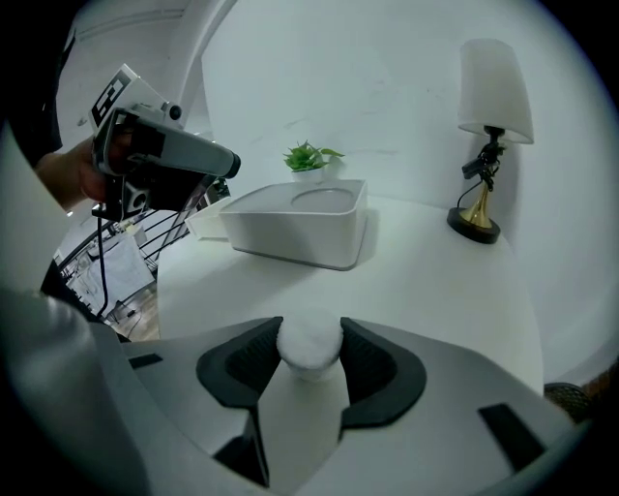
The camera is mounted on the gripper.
front-most of the ball located at (310, 342), point (427, 230) - the ball located at (310, 342)
point (329, 319) observed depth - 0.092 m
point (239, 220) depth beyond point (291, 214) - 0.047 m
point (345, 184) observed depth - 0.266 m
point (352, 214) z-depth - 0.161 m
